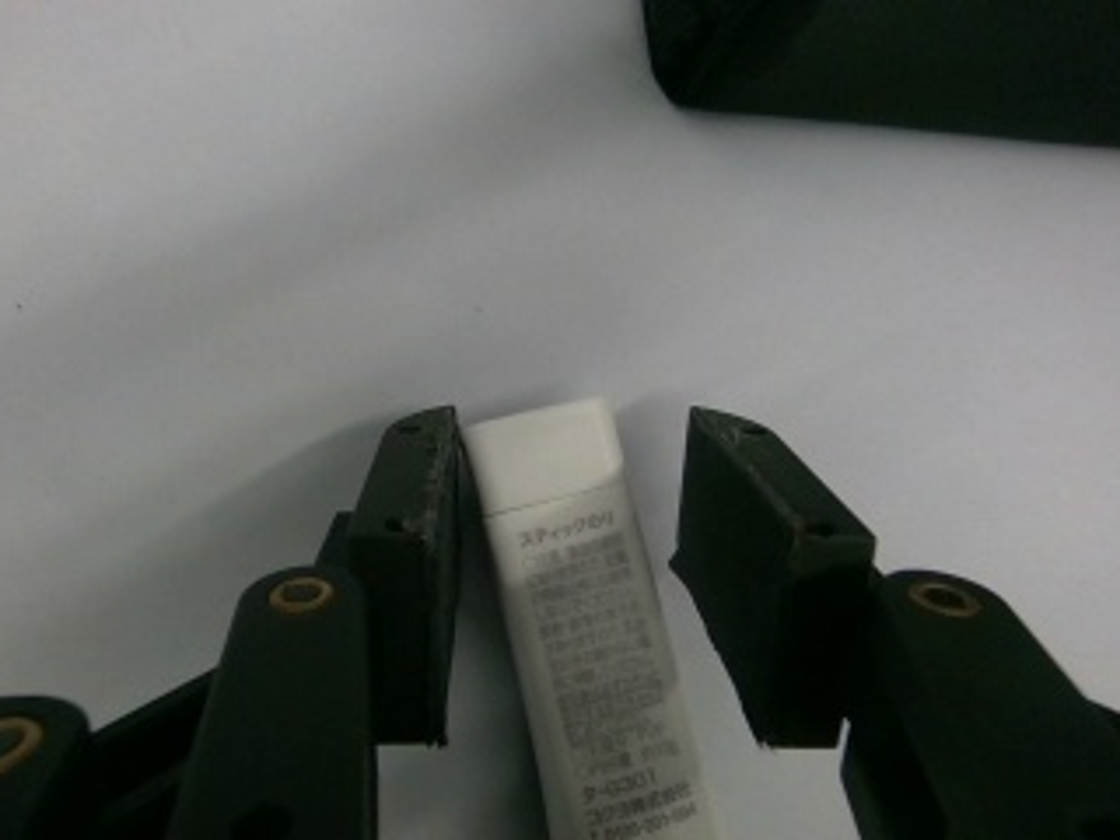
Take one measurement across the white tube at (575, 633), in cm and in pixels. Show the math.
Real size: about 1.9 cm
Edges: (513, 647), (660, 616)
Size in the image = sqrt((660 - 513)^2 + (647 - 616)^2) = 150 px
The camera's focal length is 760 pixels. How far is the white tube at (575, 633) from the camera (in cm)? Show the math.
Depth = focal length * real size / size in the image = 760 * 1.9 / 150 = 9.6 cm
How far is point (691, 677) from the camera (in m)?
0.115
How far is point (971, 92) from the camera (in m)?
0.122
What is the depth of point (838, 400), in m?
0.122
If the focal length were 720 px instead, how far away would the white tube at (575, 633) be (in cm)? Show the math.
Depth = focal length * real size / size in the image = 720 * 1.9 / 150 = 9.1 cm
